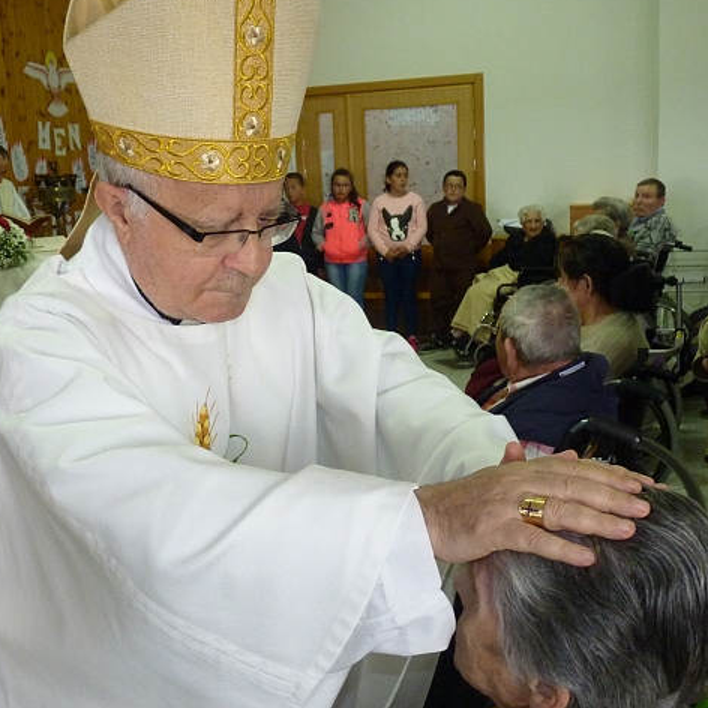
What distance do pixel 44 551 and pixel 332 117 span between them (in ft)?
27.4

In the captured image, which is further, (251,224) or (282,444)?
(282,444)

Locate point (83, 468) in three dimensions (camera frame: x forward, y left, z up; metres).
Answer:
(1.00, 0.30, -0.13)

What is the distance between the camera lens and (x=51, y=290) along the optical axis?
1.33m

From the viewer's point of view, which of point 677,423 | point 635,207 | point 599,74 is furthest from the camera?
point 599,74

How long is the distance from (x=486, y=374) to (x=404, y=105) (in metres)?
6.06

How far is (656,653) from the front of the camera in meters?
1.02

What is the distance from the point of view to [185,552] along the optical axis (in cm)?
93

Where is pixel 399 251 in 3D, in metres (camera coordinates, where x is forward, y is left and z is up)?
(8.08, -0.40, 0.90)

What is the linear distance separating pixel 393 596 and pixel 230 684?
202 mm

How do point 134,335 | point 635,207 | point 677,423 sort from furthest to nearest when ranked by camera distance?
point 635,207 > point 677,423 > point 134,335

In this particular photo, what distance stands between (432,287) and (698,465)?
4.07 m

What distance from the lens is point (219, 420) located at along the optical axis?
59.9 inches

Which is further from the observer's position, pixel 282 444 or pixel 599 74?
pixel 599 74

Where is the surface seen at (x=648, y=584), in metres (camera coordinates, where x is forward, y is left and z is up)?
(0.99, -0.32, -0.25)

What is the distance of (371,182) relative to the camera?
9.29m

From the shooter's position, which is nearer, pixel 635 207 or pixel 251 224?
pixel 251 224

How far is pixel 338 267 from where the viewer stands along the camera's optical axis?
327 inches

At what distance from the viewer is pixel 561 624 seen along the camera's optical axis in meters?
1.03

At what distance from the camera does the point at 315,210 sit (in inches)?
338

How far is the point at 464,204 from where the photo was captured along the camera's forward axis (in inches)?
319

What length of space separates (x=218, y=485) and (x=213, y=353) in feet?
1.88

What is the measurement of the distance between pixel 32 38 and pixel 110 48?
8.16 m
